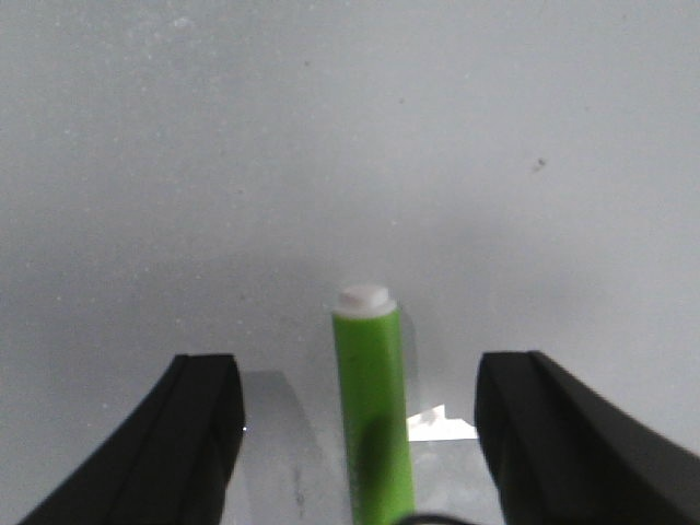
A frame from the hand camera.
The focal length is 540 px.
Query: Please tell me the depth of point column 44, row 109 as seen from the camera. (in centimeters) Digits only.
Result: 12.9
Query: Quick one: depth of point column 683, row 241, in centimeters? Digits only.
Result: 13.7
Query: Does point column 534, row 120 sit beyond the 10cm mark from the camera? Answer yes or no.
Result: Yes.
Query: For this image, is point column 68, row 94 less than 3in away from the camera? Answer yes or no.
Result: No.
